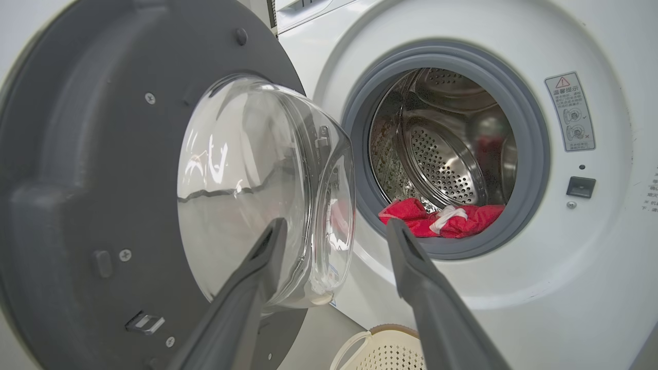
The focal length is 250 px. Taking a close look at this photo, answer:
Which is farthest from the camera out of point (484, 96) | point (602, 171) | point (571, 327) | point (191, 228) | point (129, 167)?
point (484, 96)

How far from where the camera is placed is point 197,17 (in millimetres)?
205

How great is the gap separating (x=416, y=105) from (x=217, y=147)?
2.228 ft

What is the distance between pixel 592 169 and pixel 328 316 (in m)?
0.672

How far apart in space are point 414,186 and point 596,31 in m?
0.620

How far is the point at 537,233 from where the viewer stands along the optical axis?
311 mm

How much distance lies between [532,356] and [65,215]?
534mm

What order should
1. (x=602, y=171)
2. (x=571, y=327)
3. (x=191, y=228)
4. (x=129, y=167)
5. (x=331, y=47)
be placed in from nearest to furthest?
1. (x=129, y=167)
2. (x=191, y=228)
3. (x=602, y=171)
4. (x=571, y=327)
5. (x=331, y=47)

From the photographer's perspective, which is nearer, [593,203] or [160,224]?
[160,224]

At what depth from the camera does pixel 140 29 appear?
0.167 metres

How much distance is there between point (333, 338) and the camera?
674 mm

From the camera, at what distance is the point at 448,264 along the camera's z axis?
16.76 inches

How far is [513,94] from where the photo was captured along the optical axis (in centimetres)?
28.0

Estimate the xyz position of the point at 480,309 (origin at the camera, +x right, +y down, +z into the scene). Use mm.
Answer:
(236, 163, 386)

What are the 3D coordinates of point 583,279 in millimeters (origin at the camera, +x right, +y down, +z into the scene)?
(292, 85, 275)

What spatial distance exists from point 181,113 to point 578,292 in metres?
0.454

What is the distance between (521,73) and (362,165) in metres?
0.314

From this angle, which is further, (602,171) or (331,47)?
(331,47)

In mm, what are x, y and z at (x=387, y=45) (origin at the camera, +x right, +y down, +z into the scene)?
(86, -236, 366)

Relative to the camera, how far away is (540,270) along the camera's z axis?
321 mm

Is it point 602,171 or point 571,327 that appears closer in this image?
point 602,171

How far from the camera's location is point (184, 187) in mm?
197

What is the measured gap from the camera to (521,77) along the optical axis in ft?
0.891
